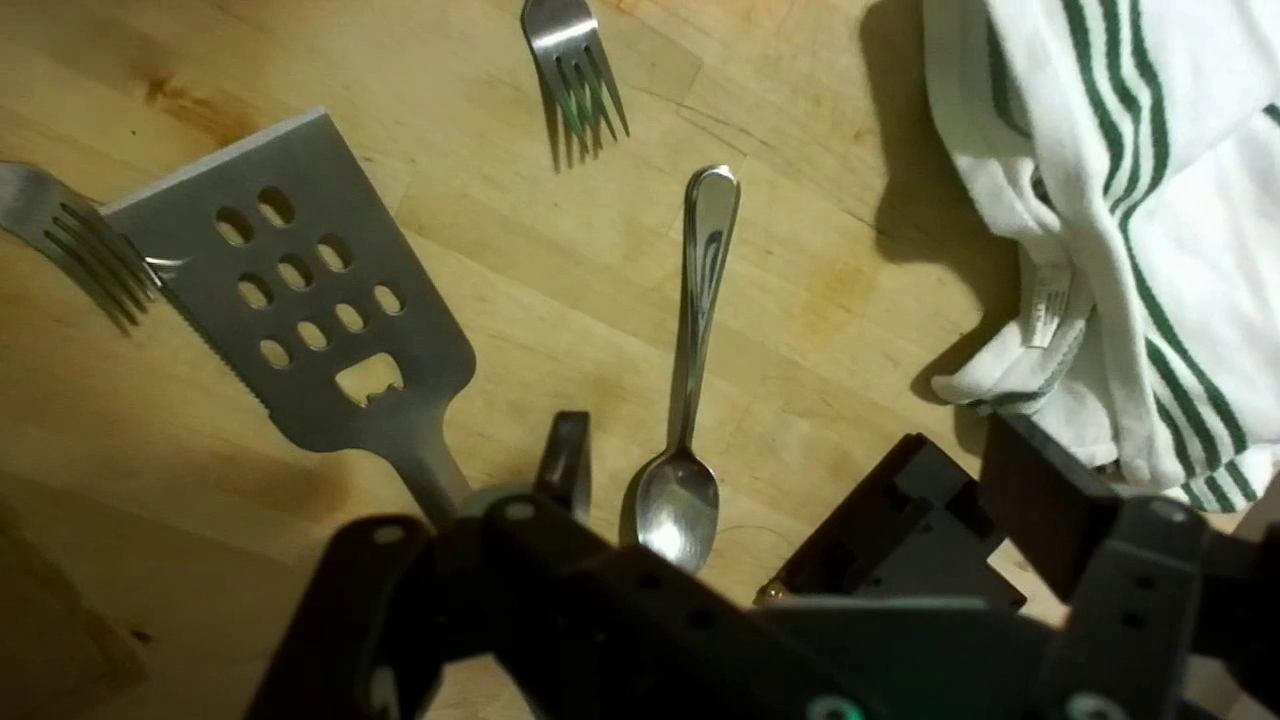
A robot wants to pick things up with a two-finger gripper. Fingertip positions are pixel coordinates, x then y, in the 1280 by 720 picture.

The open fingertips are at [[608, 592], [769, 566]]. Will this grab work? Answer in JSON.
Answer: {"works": false, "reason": "misses"}

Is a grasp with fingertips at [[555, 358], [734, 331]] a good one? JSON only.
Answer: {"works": false, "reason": "misses"}

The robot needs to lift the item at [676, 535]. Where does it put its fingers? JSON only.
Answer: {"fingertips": [[596, 512], [750, 479]]}

